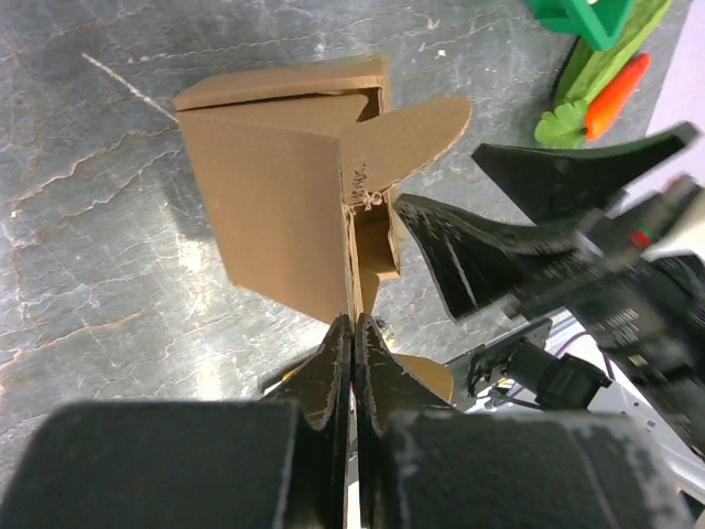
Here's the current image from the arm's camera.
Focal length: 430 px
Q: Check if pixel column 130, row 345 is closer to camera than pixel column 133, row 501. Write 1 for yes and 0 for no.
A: 0
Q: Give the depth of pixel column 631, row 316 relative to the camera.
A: 20.1cm
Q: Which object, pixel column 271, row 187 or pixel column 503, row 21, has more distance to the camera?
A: pixel column 503, row 21
